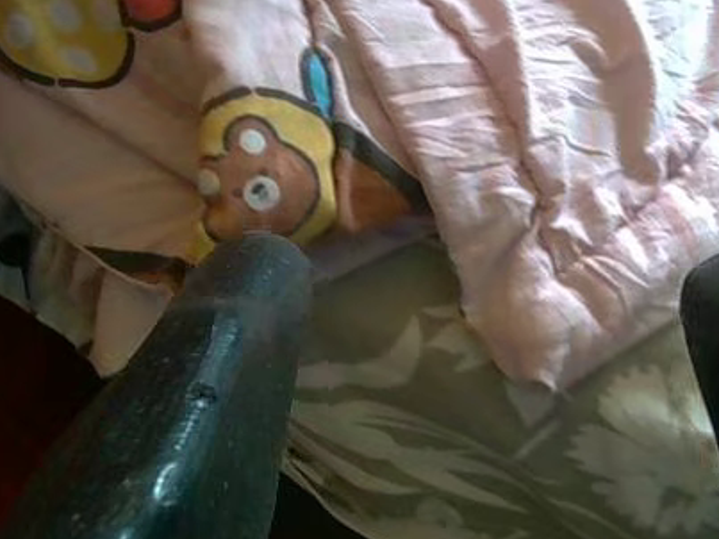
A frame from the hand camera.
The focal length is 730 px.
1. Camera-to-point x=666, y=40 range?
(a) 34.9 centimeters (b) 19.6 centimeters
(a)
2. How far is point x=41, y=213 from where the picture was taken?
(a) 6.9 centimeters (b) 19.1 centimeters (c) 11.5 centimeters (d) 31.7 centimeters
(d)
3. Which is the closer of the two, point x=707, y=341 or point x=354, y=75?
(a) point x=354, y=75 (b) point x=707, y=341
(b)
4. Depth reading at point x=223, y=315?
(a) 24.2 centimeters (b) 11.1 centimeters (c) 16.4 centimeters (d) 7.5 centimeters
(d)
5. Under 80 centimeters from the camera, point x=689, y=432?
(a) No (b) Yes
(b)
